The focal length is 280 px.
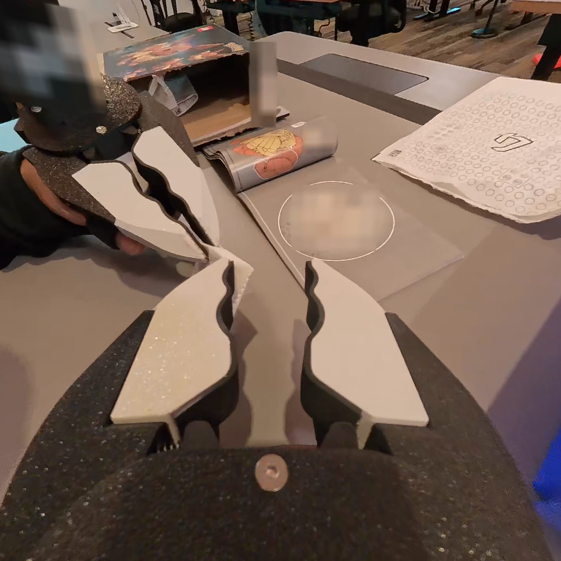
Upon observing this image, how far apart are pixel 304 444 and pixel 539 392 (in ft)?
0.453

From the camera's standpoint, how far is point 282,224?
0.886 ft

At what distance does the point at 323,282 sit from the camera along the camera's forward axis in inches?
4.28

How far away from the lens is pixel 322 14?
6.601 ft

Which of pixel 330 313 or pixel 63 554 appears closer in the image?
pixel 63 554

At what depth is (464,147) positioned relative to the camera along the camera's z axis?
0.927 feet

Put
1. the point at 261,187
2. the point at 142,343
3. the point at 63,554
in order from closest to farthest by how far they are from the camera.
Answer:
1. the point at 63,554
2. the point at 142,343
3. the point at 261,187

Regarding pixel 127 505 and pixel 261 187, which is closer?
pixel 127 505

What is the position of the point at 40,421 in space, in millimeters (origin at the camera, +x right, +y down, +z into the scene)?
(-163, 96, 180)

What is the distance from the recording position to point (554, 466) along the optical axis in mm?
129

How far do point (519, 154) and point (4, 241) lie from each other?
1.635 feet

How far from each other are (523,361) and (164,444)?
209 millimetres

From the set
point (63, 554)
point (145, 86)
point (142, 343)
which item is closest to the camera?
point (63, 554)

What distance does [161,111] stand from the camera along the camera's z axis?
187mm

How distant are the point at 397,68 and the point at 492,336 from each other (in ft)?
1.685

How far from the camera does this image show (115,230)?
177 mm

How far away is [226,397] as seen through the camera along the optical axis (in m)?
0.072

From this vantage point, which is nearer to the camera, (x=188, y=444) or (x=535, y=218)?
(x=188, y=444)

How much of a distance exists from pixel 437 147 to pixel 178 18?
14.314 ft

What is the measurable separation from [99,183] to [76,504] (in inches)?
6.61

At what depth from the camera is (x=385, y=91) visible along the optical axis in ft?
1.451

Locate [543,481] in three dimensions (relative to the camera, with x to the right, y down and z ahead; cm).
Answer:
(11.9, 9.1, 13.0)

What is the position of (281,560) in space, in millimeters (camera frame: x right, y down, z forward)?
(0, 41, 40)
